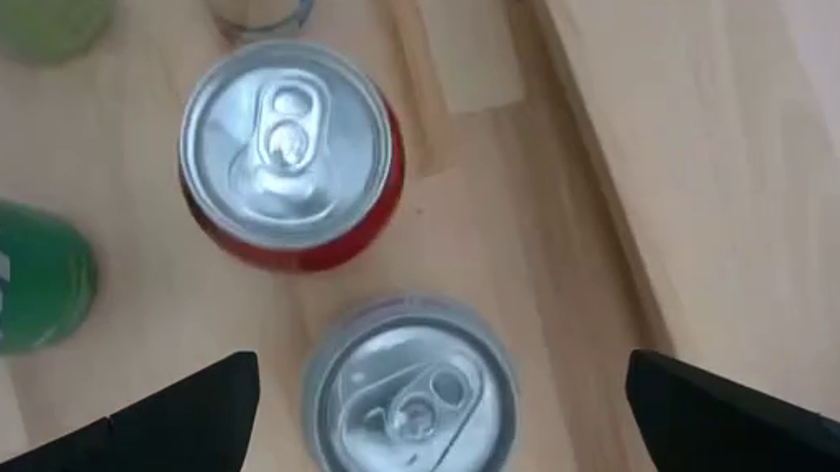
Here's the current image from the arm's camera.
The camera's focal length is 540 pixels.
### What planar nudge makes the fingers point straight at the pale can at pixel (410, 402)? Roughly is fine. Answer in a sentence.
Shift 0 inches left and 1 inch down.

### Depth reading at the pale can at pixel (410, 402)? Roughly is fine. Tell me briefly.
About 6 inches from the camera.

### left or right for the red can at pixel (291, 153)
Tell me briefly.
Left!

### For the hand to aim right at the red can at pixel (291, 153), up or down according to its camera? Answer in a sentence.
Camera frame says up.

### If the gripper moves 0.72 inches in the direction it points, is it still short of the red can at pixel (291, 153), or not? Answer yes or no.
Yes.

